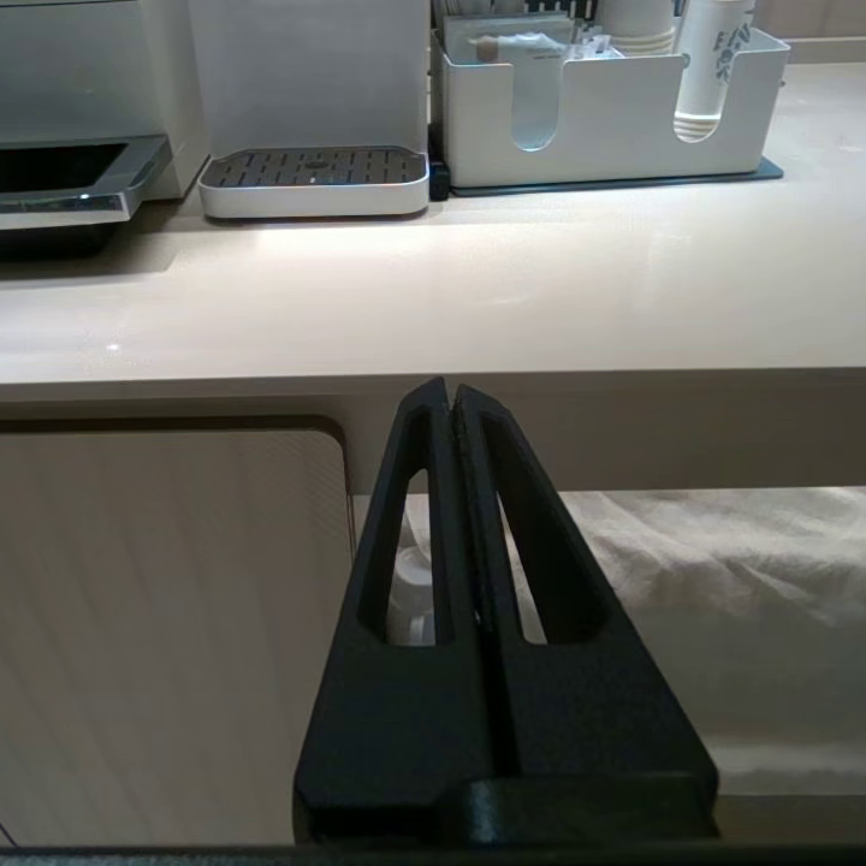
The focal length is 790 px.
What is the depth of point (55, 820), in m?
0.826
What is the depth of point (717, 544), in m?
0.774
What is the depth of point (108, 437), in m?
0.483
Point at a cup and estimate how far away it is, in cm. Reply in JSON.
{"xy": [705, 58], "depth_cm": 63.2}
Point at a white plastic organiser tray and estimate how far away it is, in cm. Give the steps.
Pixel: (615, 142)
Edges: (612, 58), (617, 180)
Size in pixels = √((617 − 612)² + (180 − 58)²) = 122 px
True size ≈ 9.7 cm
Distance = focal length × true size ÷ size in pixels = 790 × 9.7 ÷ 122 = 62.8 cm
